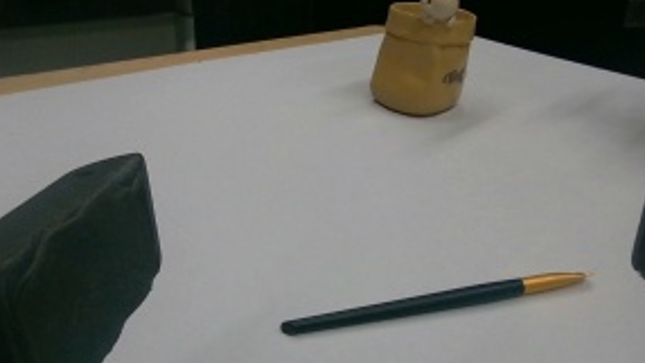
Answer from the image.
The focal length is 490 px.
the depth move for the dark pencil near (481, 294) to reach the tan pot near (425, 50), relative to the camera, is farther
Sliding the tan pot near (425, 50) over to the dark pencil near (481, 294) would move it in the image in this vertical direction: down.
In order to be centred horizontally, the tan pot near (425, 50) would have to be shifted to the left.
